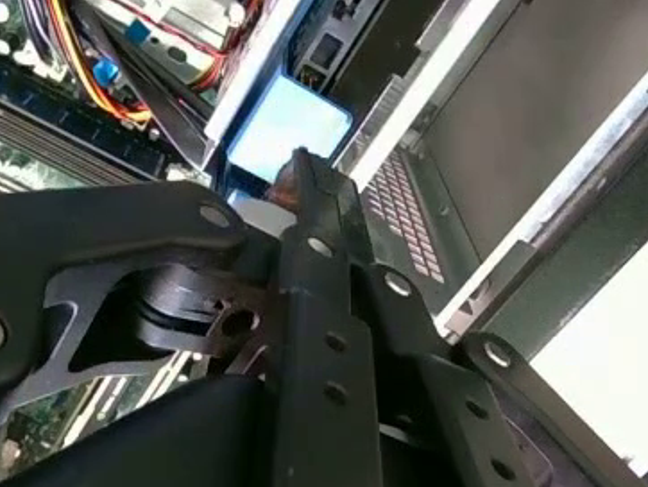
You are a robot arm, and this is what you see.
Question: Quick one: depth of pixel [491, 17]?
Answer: The camera is 31.6 centimetres from pixel [491, 17].

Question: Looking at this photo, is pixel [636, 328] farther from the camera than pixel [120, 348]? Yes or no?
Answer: yes

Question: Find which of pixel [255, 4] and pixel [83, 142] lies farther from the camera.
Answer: Pixel [83, 142] sits farther back.

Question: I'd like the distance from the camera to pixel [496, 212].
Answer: Around 24.4 centimetres.

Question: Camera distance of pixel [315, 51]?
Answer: Looks like 17.5 centimetres.

